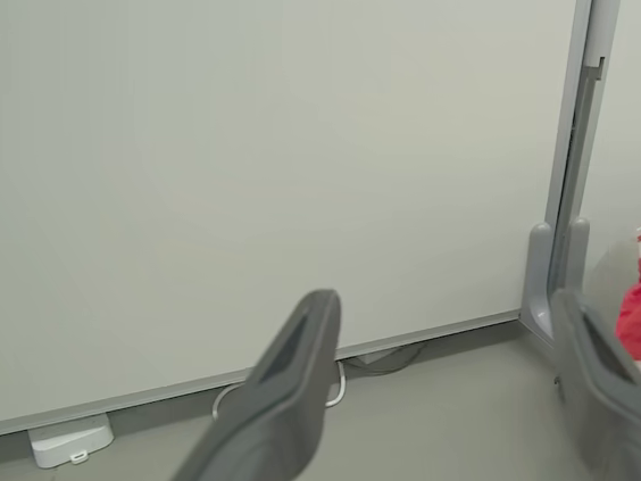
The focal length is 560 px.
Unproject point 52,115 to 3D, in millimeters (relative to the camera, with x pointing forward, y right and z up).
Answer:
(652, -267, 127)

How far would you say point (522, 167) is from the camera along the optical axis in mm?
803

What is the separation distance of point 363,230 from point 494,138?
0.762ft

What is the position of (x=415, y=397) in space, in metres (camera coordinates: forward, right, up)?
(0.848, 0.146, -0.245)

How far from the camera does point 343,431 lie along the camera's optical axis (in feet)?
2.627

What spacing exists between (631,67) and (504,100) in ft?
0.737

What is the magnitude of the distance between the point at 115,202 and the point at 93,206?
22mm

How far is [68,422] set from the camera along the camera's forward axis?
2.677 feet

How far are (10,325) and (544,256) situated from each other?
0.740 metres

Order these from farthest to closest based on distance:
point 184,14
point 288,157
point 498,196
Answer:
point 498,196
point 288,157
point 184,14

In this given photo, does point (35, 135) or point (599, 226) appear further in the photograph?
point (599, 226)

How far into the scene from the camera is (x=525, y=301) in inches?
35.95

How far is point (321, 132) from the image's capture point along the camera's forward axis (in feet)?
2.357

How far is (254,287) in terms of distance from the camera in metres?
0.782

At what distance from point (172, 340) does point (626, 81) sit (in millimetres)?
757

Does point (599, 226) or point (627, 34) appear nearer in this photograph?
point (627, 34)

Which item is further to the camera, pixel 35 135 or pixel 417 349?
pixel 417 349

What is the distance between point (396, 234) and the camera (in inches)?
31.53

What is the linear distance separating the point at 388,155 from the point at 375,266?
6.52 inches

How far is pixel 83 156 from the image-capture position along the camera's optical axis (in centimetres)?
67.4

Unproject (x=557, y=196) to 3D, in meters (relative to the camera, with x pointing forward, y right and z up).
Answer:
(0.840, 0.378, 0.074)

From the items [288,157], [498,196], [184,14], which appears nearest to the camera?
[184,14]

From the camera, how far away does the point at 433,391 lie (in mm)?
858
